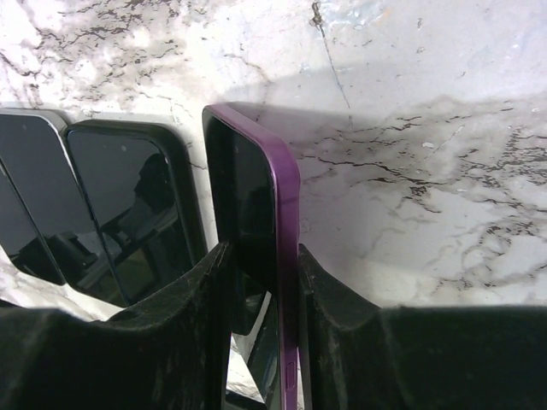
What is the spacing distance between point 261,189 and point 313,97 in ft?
0.137

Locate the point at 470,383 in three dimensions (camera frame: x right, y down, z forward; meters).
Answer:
(0.017, 0.015, 0.029)

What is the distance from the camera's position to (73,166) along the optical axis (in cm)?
18.8

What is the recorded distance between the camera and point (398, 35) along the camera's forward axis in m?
0.106

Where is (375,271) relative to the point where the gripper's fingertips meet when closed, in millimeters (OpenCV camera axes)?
(51, 9, 3)

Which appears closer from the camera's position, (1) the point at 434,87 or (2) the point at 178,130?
(1) the point at 434,87

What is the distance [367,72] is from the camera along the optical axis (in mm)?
114

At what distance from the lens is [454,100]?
0.108 m

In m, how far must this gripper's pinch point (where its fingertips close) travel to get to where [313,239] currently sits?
0.025

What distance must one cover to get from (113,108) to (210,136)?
0.065 meters

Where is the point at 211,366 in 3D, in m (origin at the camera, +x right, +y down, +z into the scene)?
(-0.018, 0.046, 0.095)

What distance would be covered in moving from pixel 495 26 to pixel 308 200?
3.42 inches

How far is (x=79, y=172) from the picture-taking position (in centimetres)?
18.8

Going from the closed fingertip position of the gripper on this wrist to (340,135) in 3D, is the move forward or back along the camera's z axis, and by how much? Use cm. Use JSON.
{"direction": "back", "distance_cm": 2.0}

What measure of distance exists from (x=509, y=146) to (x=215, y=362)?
11.6cm

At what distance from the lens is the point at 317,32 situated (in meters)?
0.115

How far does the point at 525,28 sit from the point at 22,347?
0.129 meters

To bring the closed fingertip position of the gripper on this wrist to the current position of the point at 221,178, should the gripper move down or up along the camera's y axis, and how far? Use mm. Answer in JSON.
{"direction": "up", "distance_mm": 32}

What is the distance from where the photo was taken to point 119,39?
0.487ft

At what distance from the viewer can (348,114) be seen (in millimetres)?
124

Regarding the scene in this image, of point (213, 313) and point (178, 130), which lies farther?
point (178, 130)

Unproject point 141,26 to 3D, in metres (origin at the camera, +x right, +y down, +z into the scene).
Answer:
(-0.057, -0.077, 0.141)

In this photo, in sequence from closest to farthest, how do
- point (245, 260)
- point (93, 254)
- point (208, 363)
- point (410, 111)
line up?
point (208, 363)
point (410, 111)
point (245, 260)
point (93, 254)

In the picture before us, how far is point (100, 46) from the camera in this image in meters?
0.154

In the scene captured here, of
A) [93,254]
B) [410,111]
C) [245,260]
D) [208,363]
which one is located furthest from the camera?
[93,254]

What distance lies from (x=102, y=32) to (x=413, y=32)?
132mm

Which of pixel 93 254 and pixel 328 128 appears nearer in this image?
pixel 328 128
